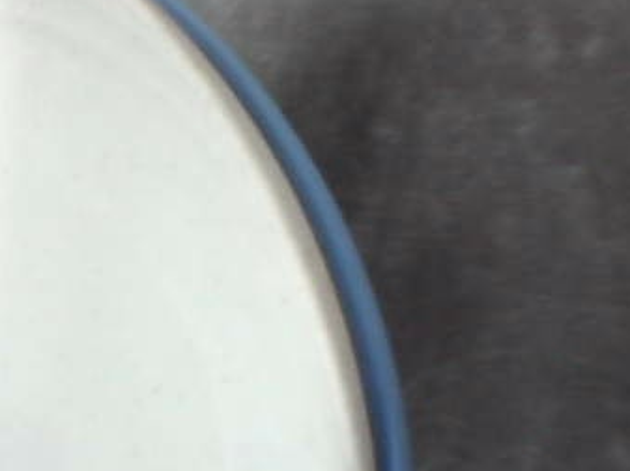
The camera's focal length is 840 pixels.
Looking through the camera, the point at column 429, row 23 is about 11.1 inches away.
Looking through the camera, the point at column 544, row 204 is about 9.4 inches away.
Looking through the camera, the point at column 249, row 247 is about 5.6 inches away.
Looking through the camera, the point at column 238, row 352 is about 5.7 inches away.
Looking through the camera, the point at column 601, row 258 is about 8.9 inches away.
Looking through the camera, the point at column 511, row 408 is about 8.8 inches away.
